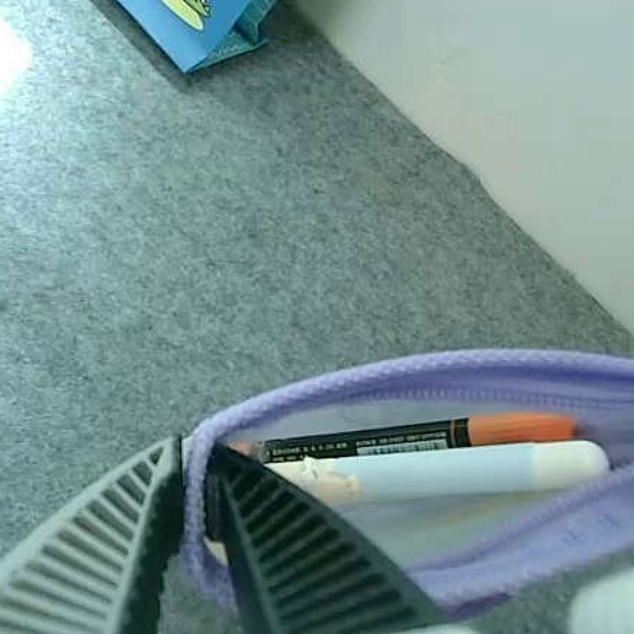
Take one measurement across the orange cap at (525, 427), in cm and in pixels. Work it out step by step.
True size ≈ 2.5 cm
Edge pixels: (469, 430), (575, 425)
Size in the image = sqrt((575 - 469)^2 + (430 - 425)^2) = 106 px
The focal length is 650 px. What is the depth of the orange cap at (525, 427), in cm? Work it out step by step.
Depth = focal length * true size / size in the image = 650 * 2.5 / 106 = 15.3 cm
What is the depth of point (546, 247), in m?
0.486
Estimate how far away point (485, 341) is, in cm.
42.3
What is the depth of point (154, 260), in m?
0.360
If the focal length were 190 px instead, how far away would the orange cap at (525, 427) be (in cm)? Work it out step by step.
Depth = focal length * true size / size in the image = 190 * 2.5 / 106 = 4.5 cm
